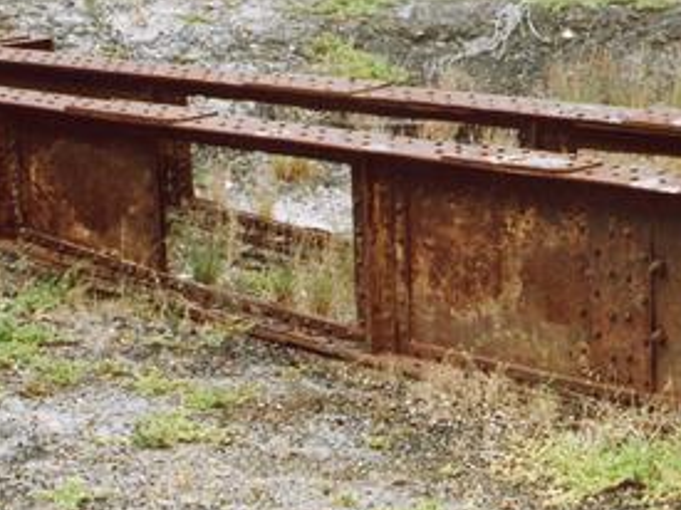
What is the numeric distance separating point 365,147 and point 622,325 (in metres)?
1.06

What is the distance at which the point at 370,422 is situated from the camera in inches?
244

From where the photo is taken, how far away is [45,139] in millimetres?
7802

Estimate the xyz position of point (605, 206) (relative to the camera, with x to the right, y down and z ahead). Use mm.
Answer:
(810, -147, 5991)

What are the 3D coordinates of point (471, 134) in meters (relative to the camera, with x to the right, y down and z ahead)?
(0.68, -0.62, 10.17)

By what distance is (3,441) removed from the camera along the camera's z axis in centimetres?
598

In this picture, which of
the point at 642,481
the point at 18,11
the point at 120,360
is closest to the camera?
the point at 642,481

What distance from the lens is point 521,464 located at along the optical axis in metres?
5.68

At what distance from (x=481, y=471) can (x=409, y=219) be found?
1126 millimetres

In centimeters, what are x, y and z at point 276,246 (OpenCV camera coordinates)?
(-27, -4, 820)

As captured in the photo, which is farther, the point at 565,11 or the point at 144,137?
the point at 565,11

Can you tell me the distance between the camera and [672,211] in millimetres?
5836

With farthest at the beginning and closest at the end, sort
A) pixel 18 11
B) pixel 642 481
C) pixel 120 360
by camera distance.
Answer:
pixel 18 11 > pixel 120 360 > pixel 642 481

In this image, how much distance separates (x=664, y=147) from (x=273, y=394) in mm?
1723

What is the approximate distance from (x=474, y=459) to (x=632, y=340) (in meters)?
0.63

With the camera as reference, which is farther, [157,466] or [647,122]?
[647,122]

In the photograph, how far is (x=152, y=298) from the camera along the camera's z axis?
737 centimetres

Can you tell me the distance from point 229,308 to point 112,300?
52 centimetres

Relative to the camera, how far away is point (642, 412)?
19.3ft

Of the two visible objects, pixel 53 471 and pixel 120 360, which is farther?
pixel 120 360

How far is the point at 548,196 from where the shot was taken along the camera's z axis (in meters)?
6.13

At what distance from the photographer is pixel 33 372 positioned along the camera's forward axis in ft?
21.9

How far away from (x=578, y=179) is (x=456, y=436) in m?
0.87
